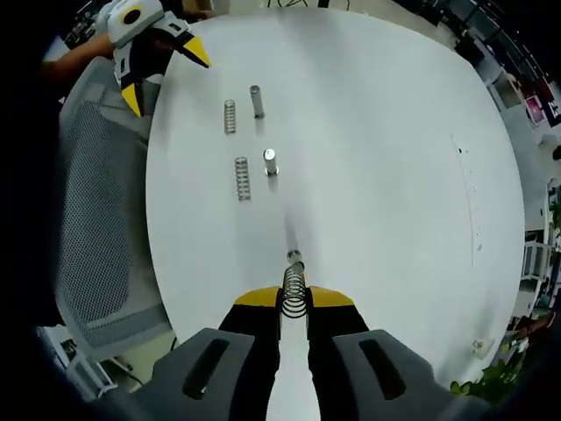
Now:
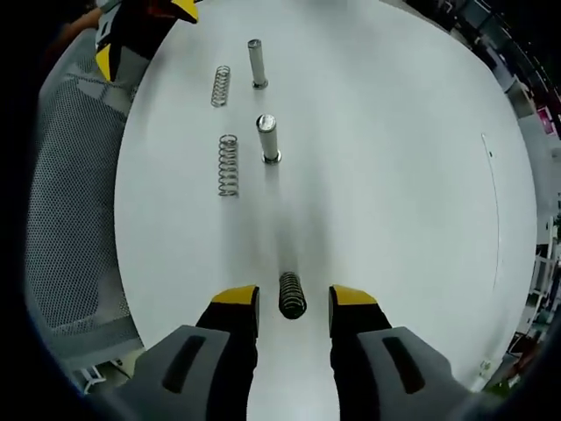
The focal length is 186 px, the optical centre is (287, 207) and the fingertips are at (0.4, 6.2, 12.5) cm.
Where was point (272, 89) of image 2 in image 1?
[269, 116]
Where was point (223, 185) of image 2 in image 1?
[239, 195]
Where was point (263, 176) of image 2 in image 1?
[267, 187]
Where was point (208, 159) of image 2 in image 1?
[223, 175]
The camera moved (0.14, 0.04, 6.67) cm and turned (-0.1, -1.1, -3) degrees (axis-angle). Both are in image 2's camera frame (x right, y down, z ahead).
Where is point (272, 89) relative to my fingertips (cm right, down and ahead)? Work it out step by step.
In image 1: (269, 116)
Lens distortion: too large to triangulate
Estimated depth ≈ 16.4 cm
Right of the camera ≈ -1.6 cm
Down from the camera ≈ -12.3 cm
From the fingertips = (right, down, depth) - fingertips = (-1.6, -12.3, 16.4) - (0.4, 6.2, 12.5) = (-2.0, -18.5, 3.9) cm
Is that point where the fingertips would close? no
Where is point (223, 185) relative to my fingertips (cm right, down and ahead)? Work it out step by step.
In image 1: (239, 195)
Lens distortion: small
Without the rotation = (239, 195) rotated by (0.1, 1.1, 3) degrees = (243, 192)
Disparity in x = 243 - 223 = 20 px
Pixels from centre = 243 - 287 = -44 px
Depth = (focal length · move right - pixels from centre · move ahead) / disparity = (186 · 0.14 - (-44) · 6.67) / 20 = (26.04 - (-293.48)) / 20 = 319.52 / 20 = 16.0 cm
Right of the camera ≈ -5.7 cm
Down from the camera ≈ -2.0 cm
From the fingertips = (right, down, depth) - fingertips = (-5.7, -2.0, 16.0) - (0.4, 6.2, 12.5) = (-6.1, -8.2, 3.5) cm
Is that point where the fingertips would close? no
